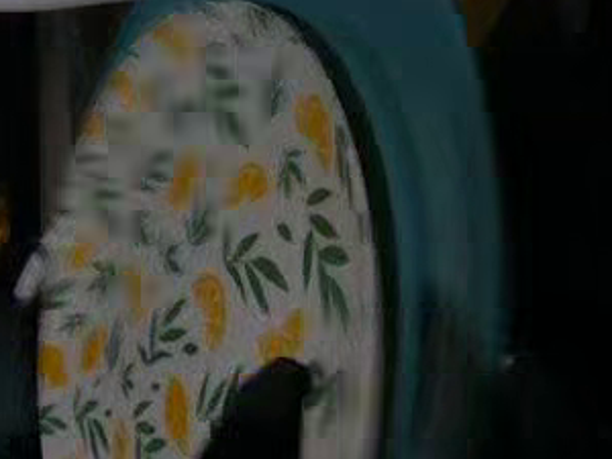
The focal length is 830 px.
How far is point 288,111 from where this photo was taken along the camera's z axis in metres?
0.169

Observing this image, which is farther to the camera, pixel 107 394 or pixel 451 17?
pixel 107 394

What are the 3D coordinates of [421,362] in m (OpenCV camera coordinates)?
(0.017, 0.019, 0.119)

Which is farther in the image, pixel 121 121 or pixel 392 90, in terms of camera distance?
pixel 121 121

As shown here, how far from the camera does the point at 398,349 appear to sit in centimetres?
12.7

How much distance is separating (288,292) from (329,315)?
0.058 ft

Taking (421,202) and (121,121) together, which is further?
(121,121)

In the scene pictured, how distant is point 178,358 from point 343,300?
0.071m

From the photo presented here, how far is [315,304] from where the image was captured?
0.509 feet

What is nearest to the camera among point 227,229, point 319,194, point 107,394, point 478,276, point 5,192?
point 478,276

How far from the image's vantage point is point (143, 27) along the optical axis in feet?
0.755

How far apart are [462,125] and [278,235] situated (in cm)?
5.8

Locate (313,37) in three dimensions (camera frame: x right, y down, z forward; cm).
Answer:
(0.2, -3.8, 16.6)

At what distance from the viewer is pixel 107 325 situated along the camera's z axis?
0.780 feet

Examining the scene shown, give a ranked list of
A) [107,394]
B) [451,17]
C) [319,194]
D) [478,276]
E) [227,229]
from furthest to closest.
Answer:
[107,394]
[227,229]
[319,194]
[451,17]
[478,276]

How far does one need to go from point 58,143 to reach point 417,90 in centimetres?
35.4

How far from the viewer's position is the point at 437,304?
0.117m

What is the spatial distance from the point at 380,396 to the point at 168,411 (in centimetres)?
9.0

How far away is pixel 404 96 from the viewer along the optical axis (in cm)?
13.8

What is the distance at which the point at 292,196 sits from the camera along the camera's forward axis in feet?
0.545

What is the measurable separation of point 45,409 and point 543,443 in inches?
8.24

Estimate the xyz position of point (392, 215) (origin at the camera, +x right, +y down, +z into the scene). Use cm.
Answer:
(1.4, -0.2, 13.2)

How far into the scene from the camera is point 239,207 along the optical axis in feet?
0.610
